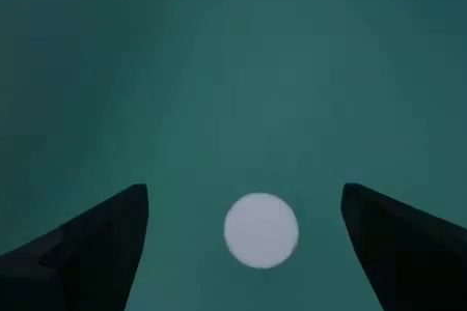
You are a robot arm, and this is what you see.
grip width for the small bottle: 3.3 centimetres
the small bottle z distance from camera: 14.7 centimetres
